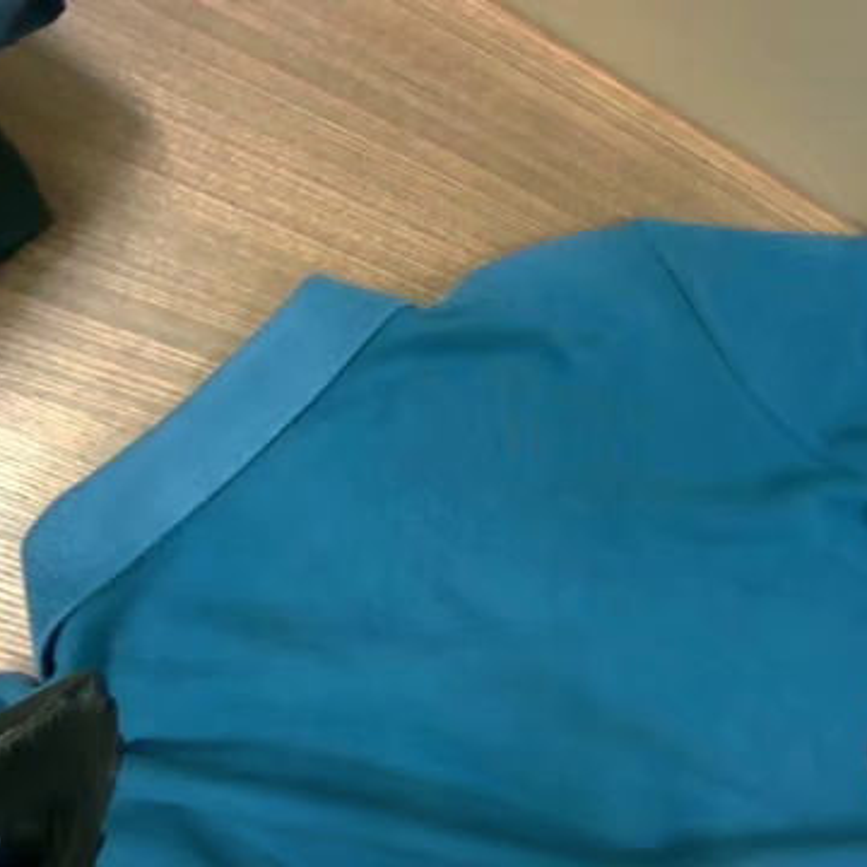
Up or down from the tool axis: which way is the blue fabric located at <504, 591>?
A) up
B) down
B) down
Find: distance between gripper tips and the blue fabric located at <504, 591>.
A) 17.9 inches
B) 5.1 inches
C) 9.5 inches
C) 9.5 inches
